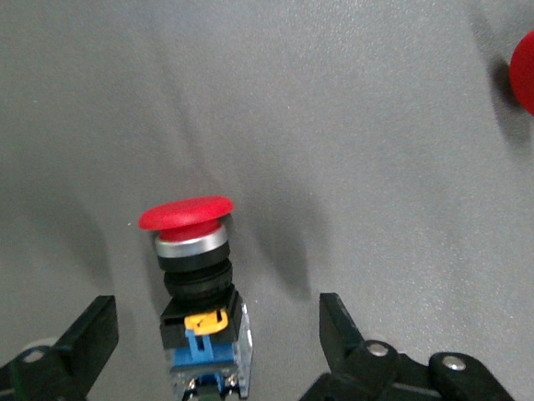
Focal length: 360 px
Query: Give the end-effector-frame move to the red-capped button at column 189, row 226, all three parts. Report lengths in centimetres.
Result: 1 cm to the left, then 5 cm up, then 3 cm back
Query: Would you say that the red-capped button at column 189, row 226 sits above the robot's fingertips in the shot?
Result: yes
